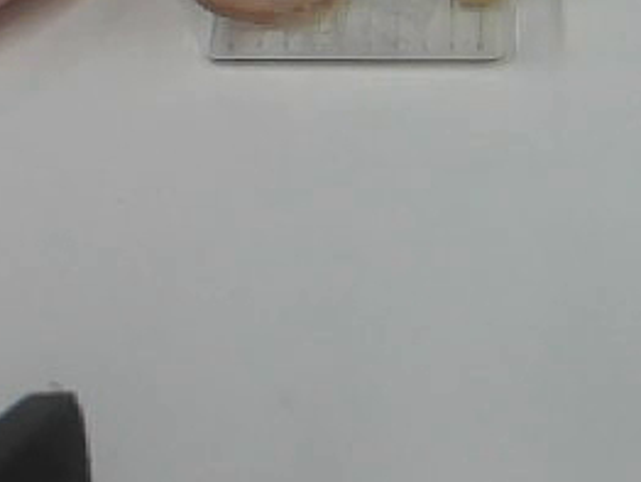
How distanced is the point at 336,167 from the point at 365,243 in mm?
36

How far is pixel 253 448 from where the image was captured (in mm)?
386

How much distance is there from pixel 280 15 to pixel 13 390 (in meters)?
0.167

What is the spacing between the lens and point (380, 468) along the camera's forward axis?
1.239 ft

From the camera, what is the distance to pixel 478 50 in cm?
46.8

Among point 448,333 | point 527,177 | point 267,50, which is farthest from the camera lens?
point 267,50

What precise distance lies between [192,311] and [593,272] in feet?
0.444

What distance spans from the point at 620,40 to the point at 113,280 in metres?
0.212

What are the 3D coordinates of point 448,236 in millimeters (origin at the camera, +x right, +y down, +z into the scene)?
(45, -2, 424)

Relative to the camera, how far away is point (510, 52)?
1.539 feet

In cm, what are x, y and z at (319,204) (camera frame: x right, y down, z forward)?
(0.0, -1.3, 43.8)

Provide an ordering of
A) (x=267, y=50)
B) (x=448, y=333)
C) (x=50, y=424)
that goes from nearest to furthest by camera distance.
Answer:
(x=50, y=424), (x=448, y=333), (x=267, y=50)

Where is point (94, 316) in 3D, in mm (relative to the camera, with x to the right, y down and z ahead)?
(-75, 25, 420)

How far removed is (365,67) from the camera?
0.473 meters

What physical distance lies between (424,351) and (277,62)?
143 mm

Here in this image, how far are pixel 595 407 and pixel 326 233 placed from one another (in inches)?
4.38

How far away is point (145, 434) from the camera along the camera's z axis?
0.394m

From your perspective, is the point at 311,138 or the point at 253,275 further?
the point at 311,138

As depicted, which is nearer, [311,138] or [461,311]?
[461,311]

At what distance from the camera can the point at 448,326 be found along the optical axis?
40.3cm

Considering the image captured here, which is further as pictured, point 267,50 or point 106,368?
point 267,50

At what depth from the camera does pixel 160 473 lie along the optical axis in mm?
386

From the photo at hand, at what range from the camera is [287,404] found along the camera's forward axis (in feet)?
1.291
